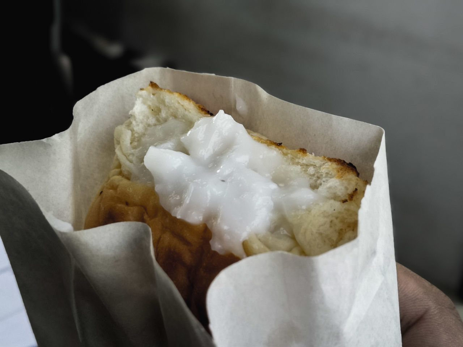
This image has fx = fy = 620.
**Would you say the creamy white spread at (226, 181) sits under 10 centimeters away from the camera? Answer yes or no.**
No

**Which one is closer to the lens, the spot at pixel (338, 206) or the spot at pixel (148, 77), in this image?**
The spot at pixel (338, 206)

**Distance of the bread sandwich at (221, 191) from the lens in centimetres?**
19.8 centimeters

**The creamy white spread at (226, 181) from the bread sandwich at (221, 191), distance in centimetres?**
0.4 centimeters

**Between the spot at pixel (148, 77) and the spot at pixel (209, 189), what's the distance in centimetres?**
6.4 centimeters

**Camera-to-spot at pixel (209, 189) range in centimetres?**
19.8 centimeters

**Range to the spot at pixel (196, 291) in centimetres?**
20.1 centimeters

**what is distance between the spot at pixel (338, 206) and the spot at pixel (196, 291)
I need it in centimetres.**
5.3 centimeters

